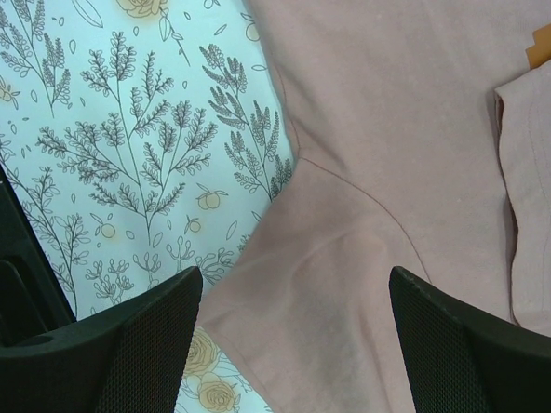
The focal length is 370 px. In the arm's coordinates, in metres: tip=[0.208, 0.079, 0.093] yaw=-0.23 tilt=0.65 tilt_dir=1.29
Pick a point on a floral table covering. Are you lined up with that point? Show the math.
Floral table covering: at (145, 155)
Spot straight below the gripper: (291, 228)
Gap right in the picture ≈ -0.087 m
Gap up in the picture ≈ 0.045 m
Picture right, in the arm's axes = (cos(yaw), sin(yaw)) = (cos(-0.23), sin(-0.23)) = (0.974, -0.228)
Picture up, in the arm's axes = (-sin(yaw), cos(yaw)) = (0.228, 0.974)
Move = gap right × picture right + gap up × picture up = -0.087 × (0.974, -0.228) + 0.045 × (0.228, 0.974) = (-0.074, 0.064) m
Target = tip + move = (0.208, 0.079) + (-0.074, 0.064) = (0.134, 0.143) m
Distance to move = √((-0.074)² + 0.064²) = 0.098 m
Lined up (within 0.02 m)? 0.098 ≥ 0.02, so no
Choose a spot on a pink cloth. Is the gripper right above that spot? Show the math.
Pink cloth: at (385, 83)
Spot straight below the gripper: (291, 228)
Gap right in the picture ≈ 0.055 m
Gap up in the picture ≈ 0.086 m
Picture right, in the arm's axes = (cos(yaw), sin(yaw)) = (cos(-0.23), sin(-0.23)) = (0.974, -0.228)
Picture up, in the arm's axes = (-sin(yaw), cos(yaw)) = (0.228, 0.974)
Move = gap right × picture right + gap up × picture up = 0.055 × (0.974, -0.228) + 0.086 × (0.228, 0.974) = (0.073, 0.071) m
Target = tip + move = (0.208, 0.079) + (0.073, 0.071) = (0.281, 0.150) m
Distance to move = √(0.073² + 0.071²) = 0.102 m
Lined up (within 0.02 m)? 0.102 ≥ 0.02, so no
